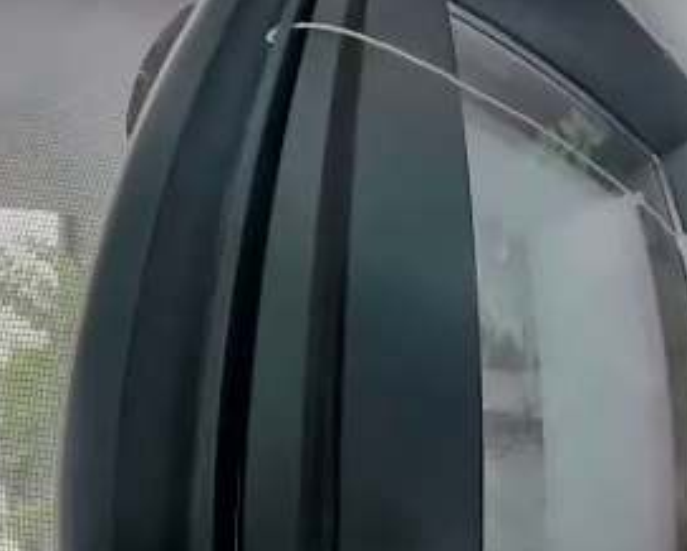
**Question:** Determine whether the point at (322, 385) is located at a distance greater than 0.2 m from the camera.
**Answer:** Nope

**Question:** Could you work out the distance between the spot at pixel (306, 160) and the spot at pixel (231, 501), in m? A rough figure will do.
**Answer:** 0.11

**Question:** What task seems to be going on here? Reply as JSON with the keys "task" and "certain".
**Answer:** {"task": "unclear, possibly opening or closing a window or sliding door", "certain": false}

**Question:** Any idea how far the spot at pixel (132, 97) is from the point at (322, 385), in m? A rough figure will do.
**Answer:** 0.19

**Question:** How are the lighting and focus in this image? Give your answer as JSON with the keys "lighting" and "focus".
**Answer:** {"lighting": "daylight from outside, with the frame itself dark", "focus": "soft and somewhat blurry"}

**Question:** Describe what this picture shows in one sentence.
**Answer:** A close-up of a dark window or door frame with a thin pale cord strung across its upper part, a glass pane on the right, and a mesh screen with greenery behind it on the left.

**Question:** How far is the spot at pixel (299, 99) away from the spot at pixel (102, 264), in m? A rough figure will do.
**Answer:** 0.09

